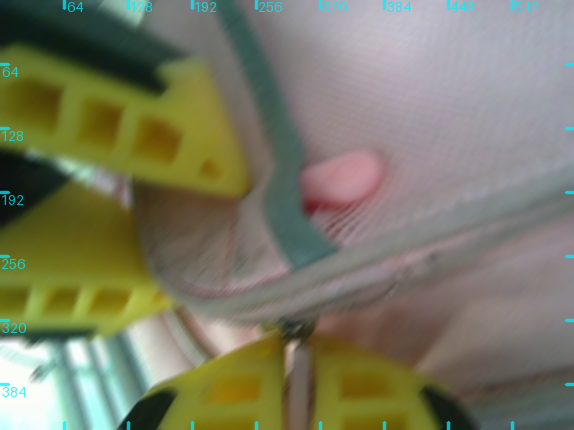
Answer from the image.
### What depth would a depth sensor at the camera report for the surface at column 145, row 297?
About 100 millimetres.

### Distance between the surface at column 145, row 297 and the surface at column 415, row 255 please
It comes to 75 millimetres.

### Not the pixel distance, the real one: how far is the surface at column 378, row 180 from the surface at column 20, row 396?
About 386 millimetres, straight-line.

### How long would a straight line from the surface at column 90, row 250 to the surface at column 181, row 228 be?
They're about 25 millimetres apart.

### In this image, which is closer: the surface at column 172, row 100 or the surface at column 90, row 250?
Should be the surface at column 172, row 100.

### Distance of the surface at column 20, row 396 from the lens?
Maybe 310 millimetres.

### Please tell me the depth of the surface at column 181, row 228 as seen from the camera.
About 100 millimetres from the camera.

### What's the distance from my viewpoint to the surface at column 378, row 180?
It's roughly 74 millimetres from the lens.

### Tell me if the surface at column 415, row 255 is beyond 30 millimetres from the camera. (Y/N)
Y

